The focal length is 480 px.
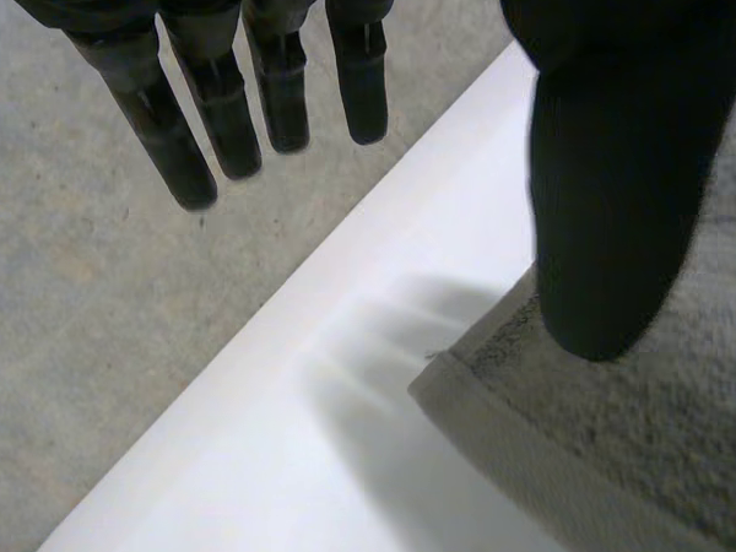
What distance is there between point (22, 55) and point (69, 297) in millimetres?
204

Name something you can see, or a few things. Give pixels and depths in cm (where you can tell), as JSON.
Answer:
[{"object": "grey backdrop", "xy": [82, 297], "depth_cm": 42.9}, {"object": "towel", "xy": [634, 459]}]

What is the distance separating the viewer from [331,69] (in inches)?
19.31

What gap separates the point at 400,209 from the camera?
0.423 m

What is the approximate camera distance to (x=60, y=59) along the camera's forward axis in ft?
1.319

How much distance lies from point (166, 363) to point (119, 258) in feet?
0.358

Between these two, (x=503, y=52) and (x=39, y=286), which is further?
(x=503, y=52)

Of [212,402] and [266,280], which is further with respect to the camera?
[266,280]

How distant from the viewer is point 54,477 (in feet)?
1.432

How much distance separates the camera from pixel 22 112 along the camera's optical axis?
0.396m

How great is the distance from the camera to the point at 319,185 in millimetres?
499

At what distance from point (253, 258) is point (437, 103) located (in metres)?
0.266

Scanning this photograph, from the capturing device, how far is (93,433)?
0.445 meters

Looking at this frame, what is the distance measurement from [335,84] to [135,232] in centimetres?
24.5

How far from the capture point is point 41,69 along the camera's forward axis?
0.398m

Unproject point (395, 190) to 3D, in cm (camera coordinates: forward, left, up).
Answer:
(46.5, -2.7, 8.2)

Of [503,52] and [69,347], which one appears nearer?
[69,347]

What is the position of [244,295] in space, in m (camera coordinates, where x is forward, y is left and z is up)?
(0.483, 0.124, -0.019)
